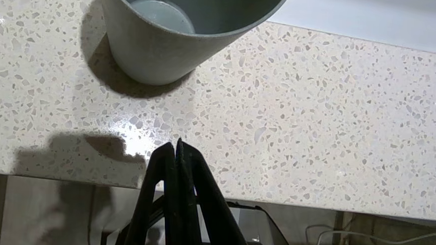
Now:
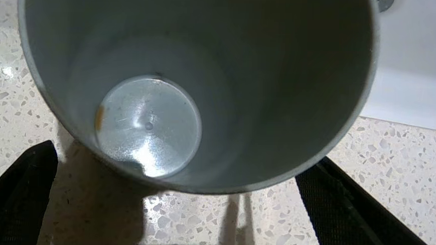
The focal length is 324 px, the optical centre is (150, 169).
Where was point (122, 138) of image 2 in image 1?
hidden
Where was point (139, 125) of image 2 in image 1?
hidden
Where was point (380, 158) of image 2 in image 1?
[340, 67]
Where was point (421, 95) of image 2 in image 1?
[394, 25]
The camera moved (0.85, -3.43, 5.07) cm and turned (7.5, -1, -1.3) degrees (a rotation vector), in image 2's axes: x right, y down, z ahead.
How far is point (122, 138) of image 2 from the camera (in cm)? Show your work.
In image 1: hidden, so can't triangulate
Depth by eye ≈ 17.4 cm
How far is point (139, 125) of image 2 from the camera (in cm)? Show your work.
In image 1: hidden, so can't triangulate
Depth by eye ≈ 17.6 cm
